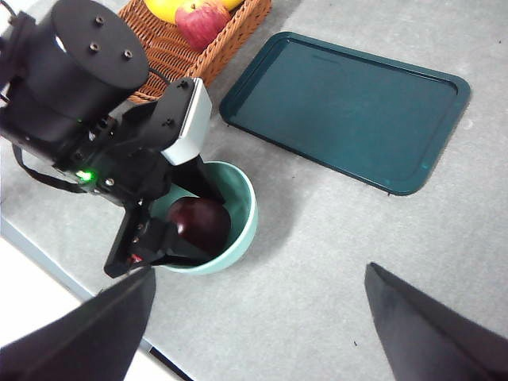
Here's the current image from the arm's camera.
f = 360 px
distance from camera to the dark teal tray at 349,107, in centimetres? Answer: 43.1 cm.
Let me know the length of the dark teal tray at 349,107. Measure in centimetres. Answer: It's 27.5 cm long.
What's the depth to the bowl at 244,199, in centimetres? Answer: I'd say 36.9 cm.
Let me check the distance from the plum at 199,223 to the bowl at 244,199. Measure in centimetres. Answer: I'd say 6.2 cm.
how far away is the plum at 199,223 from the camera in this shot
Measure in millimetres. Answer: It's about 324 mm away.
